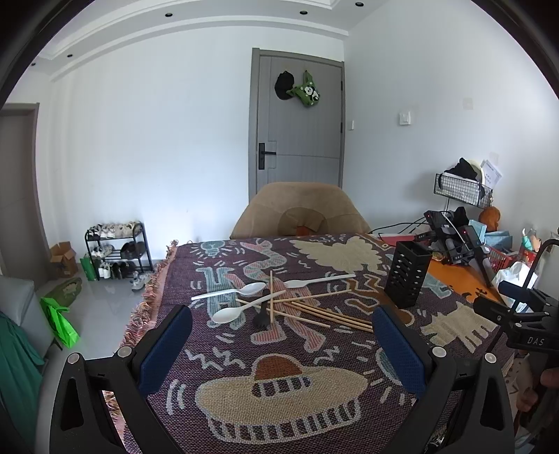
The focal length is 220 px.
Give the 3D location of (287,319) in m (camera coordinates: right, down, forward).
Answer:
(0.012, 0.136, 0.366)

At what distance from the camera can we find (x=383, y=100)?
115.4 centimetres

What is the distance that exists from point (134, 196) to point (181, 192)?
485mm

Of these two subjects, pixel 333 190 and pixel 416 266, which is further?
pixel 333 190

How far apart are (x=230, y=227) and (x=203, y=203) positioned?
1.086ft

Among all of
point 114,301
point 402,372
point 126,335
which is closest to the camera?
point 402,372

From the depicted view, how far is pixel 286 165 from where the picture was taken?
5.959ft

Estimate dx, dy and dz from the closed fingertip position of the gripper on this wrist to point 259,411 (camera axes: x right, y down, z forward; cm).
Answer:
(-2.6, 17.0, 7.1)

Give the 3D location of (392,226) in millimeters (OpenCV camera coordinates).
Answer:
(726, -110, 1266)

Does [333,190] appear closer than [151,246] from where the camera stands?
Yes

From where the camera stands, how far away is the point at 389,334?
0.294 feet

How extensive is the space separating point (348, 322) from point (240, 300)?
208 millimetres

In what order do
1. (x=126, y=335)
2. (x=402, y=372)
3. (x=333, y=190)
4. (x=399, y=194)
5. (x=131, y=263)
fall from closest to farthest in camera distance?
(x=402, y=372), (x=126, y=335), (x=333, y=190), (x=399, y=194), (x=131, y=263)

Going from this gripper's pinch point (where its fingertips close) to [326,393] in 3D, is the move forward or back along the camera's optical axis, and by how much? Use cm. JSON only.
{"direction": "forward", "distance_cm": 9.7}

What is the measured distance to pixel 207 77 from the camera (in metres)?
1.348

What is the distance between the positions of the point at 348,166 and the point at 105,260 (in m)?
2.520

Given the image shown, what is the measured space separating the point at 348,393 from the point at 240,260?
43.4 cm

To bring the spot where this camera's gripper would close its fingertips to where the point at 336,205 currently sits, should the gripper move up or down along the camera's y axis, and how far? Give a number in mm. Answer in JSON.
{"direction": "up", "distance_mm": 195}

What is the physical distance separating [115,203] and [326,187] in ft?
6.192

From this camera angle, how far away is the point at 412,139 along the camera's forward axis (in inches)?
39.47

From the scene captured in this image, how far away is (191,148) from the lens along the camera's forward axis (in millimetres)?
1579

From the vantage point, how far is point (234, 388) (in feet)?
0.758

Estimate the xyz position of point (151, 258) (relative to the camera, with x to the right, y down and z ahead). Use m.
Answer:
(-1.287, 0.155, 1.863)

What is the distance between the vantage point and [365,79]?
1.276 meters

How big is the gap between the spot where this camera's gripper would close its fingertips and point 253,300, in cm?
29.8

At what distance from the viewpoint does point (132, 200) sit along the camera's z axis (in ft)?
5.287

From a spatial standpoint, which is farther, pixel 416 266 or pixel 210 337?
pixel 416 266
